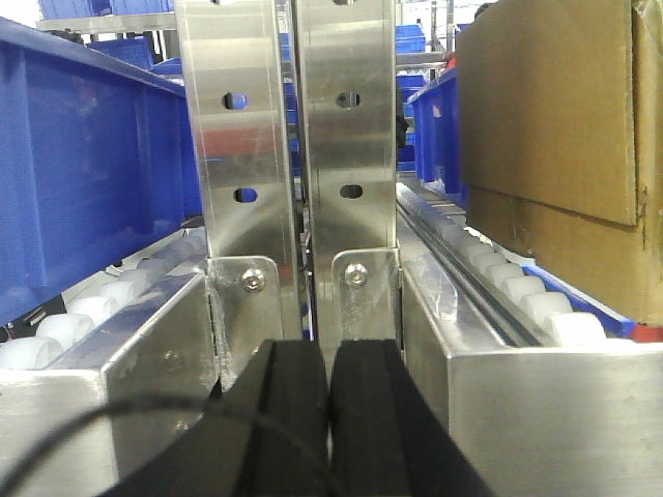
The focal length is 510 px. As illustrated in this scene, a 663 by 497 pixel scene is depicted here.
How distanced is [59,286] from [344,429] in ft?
1.017

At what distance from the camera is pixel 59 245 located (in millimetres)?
337

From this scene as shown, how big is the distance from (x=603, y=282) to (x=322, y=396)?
262 millimetres

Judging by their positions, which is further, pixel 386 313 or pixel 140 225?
pixel 140 225

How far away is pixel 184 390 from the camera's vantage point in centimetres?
24.3

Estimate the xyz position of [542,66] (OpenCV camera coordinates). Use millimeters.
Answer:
(142, -102, 329)

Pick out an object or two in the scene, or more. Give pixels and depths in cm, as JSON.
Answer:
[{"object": "carton", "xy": [549, 124], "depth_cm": 32.9}]

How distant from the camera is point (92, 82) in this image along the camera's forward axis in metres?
0.385

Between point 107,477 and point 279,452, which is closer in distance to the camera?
point 279,452

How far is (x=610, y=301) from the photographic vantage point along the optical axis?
29.1cm

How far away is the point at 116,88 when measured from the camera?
42.7cm

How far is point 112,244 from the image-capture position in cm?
41.9

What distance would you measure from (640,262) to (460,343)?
13.8cm

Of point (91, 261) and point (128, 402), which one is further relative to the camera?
point (91, 261)

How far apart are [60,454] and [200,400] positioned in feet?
0.277

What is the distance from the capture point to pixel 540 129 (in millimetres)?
343

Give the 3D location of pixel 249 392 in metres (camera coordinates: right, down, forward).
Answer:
(-0.012, 0.028, 0.087)

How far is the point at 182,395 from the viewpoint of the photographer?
238mm
